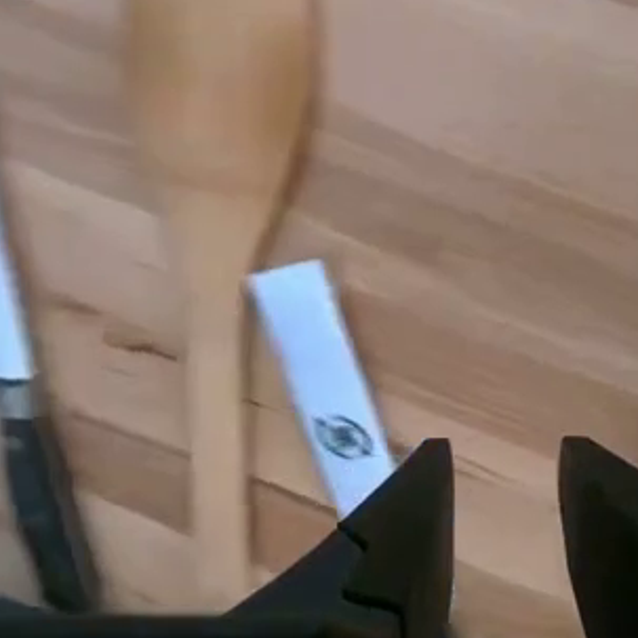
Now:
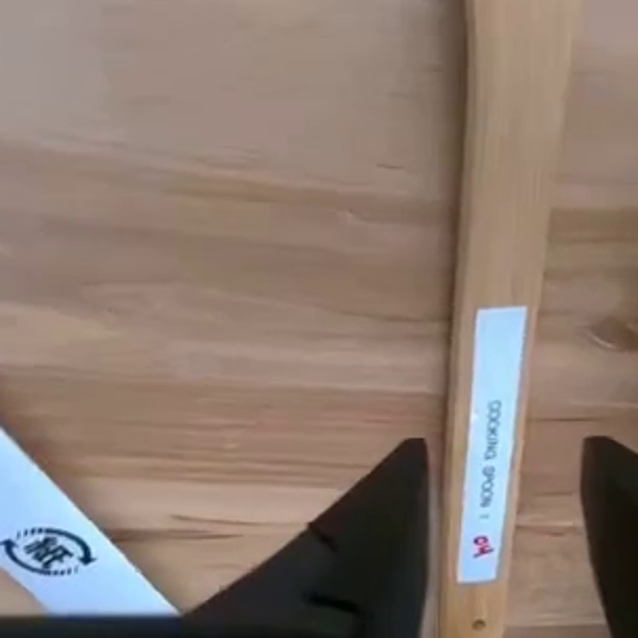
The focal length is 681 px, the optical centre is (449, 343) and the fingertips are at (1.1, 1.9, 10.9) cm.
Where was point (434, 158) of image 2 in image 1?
out of view
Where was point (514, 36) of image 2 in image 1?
out of view
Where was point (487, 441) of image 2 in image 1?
out of view
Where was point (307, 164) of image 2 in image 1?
[615, 194]
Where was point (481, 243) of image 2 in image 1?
out of view
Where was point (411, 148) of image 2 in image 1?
out of view
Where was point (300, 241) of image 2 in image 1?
[591, 251]
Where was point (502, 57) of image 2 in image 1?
out of view
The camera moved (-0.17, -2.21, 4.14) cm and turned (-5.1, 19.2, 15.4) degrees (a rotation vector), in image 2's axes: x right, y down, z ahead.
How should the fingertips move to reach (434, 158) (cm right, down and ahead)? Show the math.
Same point in image 1: out of view, so can't triangulate
Depth ≈ 14.9 cm
Right of the camera = (x − centre x) × depth ÷ focal length = (434 − 449) × 14.9 ÷ 681 = -0.3 cm
Down from the camera = (y − centre y) × depth ÷ focal length = (158 − 343) × 14.9 ÷ 681 = -4.0 cm
From the fingertips = (right, down, depth) − fingertips = (-0.3, -4.0, 14.9) − (1.1, 1.9, 10.9) = (-1.4, -5.9, 4.0) cm
Is that point where the fingertips would close? no
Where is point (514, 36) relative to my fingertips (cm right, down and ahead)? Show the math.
Same point in image 1: out of view, so can't triangulate
Depth ≈ 13.3 cm
Right of the camera = (x − centre x) × depth ÷ focal length = (514 − 449) × 13.3 ÷ 681 = 1.3 cm
Down from the camera = (y − centre y) × depth ÷ focal length = (36 − 343) × 13.3 ÷ 681 = -6.0 cm
From the fingertips = (right, down, depth) − fingertips = (1.3, -6.0, 13.3) − (1.1, 1.9, 10.9) = (0.2, -7.9, 2.4) cm
Is that point where the fingertips would close? no
